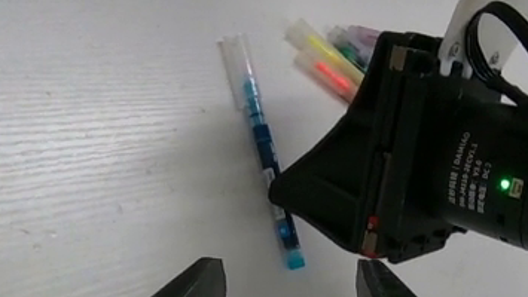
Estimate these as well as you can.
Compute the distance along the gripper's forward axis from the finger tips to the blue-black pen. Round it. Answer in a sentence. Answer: To be level with the blue-black pen, the gripper must still advance 0.20m.
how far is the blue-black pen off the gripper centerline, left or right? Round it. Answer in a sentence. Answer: Taken left-right from the claw, the blue-black pen is located 0.04m left.
